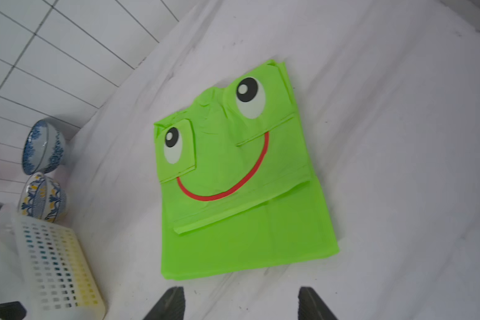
Operator: How far does the arm still need to advance before the fingertips are even with the basket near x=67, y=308 (cm)? Return JSON.
Robot: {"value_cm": 12.5}
Operator: In this picture, the basket is left of the gripper or right? Return JSON.
Robot: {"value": "left"}
Operator: How big a vertical shift, in the end effector's frame, aims the gripper at the basket (cm)? Return JSON. Positive means down.
Robot: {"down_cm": 19.7}
